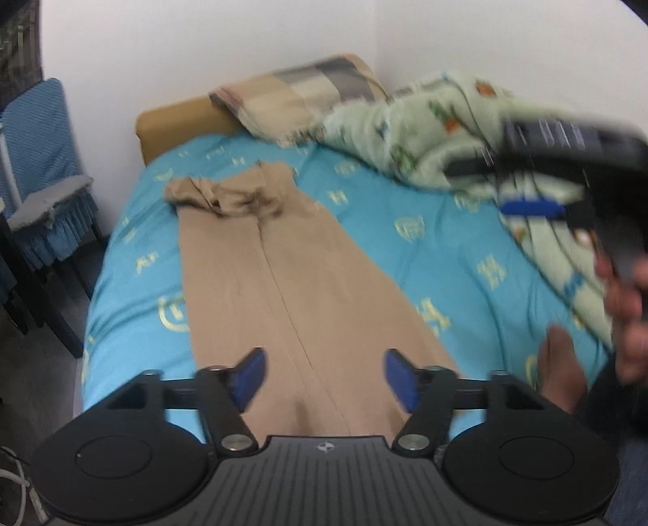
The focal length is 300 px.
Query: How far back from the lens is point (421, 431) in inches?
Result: 2.5 inches.
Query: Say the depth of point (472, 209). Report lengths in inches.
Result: 22.6 inches.
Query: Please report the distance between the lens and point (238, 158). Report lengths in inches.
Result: 31.6 inches.
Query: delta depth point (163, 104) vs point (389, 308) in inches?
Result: 24.3 inches.
